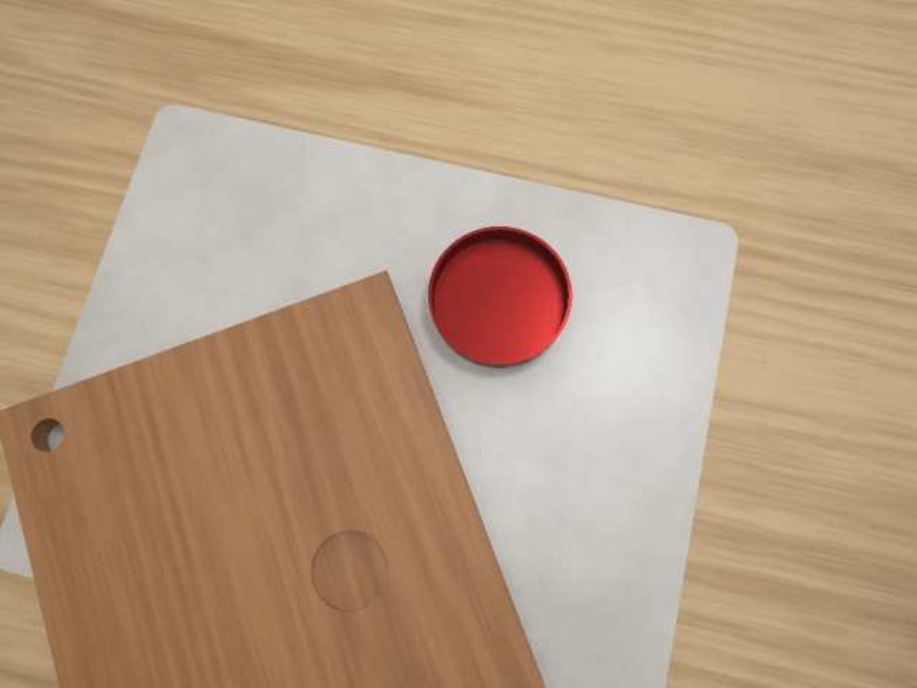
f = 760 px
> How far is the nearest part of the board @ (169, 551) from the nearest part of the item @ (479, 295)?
1cm
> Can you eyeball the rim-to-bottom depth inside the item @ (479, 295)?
1cm
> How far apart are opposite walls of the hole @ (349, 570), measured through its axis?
3cm
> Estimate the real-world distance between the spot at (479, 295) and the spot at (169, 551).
17cm
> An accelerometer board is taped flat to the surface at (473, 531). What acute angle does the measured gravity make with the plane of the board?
90 degrees
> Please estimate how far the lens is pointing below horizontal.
76 degrees
